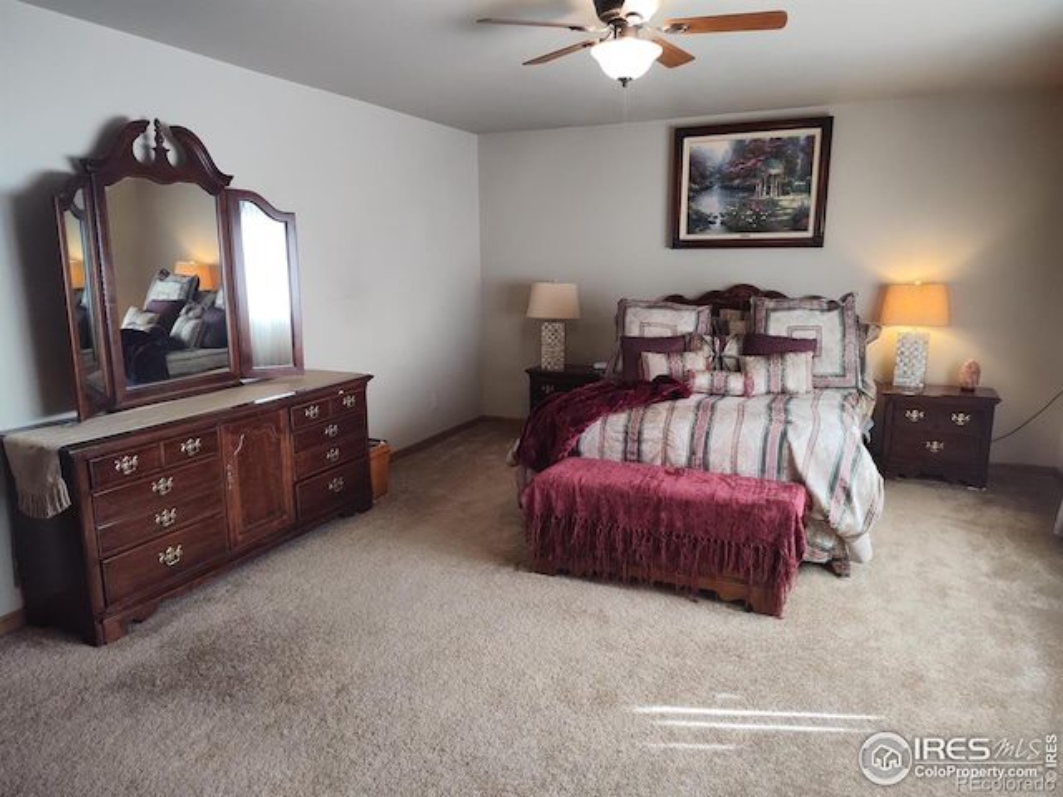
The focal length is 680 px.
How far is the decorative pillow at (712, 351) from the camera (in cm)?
451.2
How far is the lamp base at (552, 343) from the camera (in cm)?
537.9
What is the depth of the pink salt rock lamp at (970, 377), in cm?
443.0
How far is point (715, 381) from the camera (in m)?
3.95
